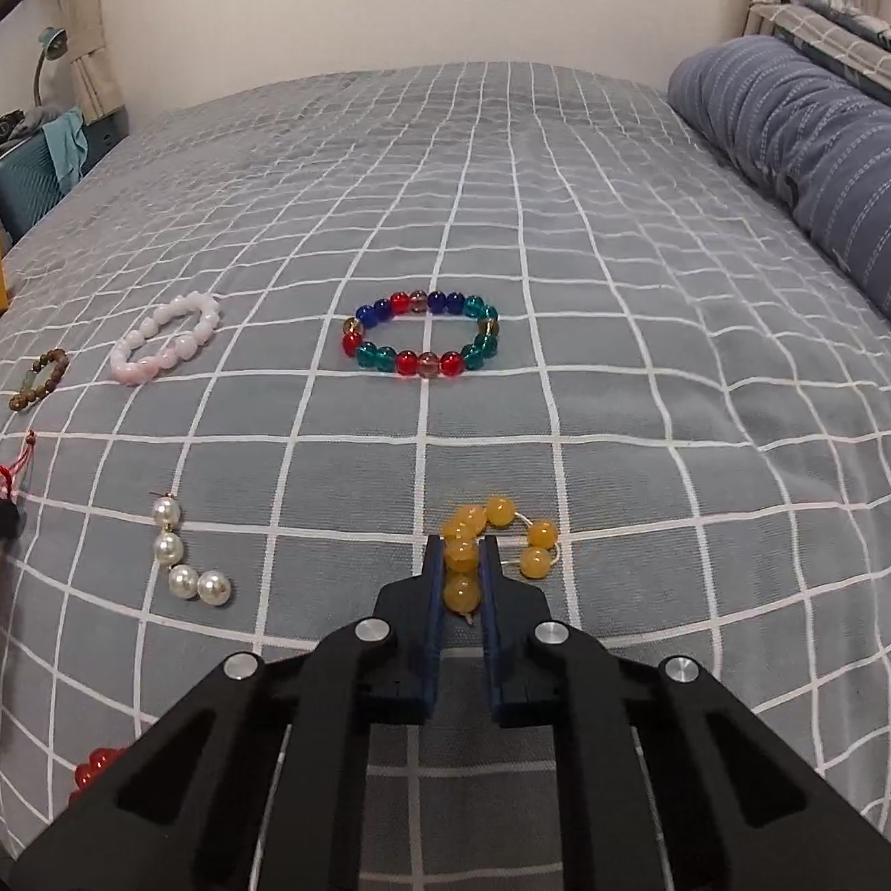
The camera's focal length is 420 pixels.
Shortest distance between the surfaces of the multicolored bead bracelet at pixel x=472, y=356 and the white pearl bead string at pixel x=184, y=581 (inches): 3.7
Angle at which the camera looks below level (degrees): 56
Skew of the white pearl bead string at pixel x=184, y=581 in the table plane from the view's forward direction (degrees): 46
